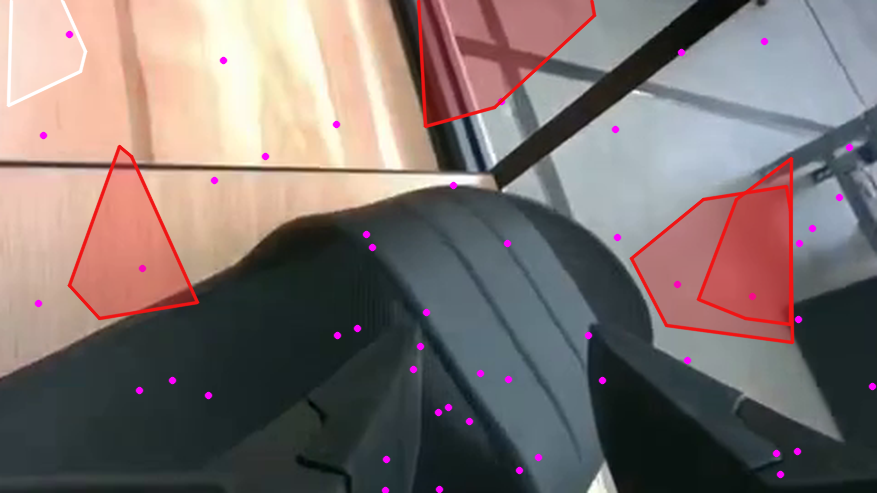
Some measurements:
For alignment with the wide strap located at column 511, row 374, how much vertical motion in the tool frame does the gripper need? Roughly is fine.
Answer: Around 1 inch down, I think.
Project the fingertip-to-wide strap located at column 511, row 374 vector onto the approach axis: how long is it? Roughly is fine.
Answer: Something like 1 inch.
